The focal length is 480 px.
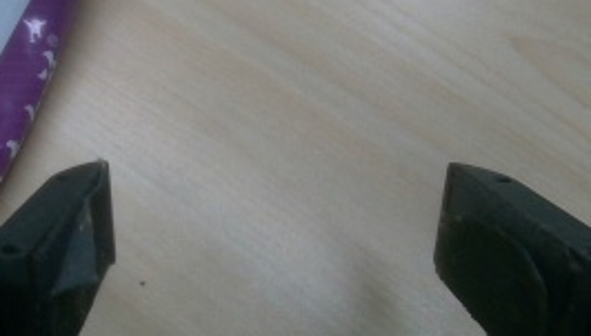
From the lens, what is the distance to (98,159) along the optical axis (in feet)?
0.427

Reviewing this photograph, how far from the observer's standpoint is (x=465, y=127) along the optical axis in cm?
15.2

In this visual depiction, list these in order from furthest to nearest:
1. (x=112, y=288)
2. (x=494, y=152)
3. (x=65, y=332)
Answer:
(x=494, y=152), (x=112, y=288), (x=65, y=332)

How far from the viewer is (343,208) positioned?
13.6 cm

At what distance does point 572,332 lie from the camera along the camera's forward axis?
0.227 feet

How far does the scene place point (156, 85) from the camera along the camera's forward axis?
14.2 centimetres

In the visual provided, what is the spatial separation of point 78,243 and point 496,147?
0.123 meters

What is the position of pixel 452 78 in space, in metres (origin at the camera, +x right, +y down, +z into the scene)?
(0.048, -0.028, 0.159)

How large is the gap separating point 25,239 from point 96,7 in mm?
112

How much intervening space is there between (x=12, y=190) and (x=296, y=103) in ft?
0.278

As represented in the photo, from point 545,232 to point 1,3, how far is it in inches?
5.11

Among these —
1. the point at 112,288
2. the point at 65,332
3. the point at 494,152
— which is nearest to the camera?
the point at 65,332

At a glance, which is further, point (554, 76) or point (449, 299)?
point (554, 76)

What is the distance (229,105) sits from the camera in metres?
0.143

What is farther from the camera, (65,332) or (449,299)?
(449,299)

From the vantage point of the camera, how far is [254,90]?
146 mm

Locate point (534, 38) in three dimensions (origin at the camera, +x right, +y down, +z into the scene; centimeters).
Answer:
(7.8, -4.3, 17.0)

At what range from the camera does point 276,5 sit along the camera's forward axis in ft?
0.527

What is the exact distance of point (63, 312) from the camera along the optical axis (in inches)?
2.61

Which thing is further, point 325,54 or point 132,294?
point 325,54

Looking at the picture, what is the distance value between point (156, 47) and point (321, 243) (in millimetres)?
78

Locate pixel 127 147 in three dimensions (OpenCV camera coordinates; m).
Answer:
(-0.048, -0.006, 0.133)

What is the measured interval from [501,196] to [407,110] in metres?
0.073
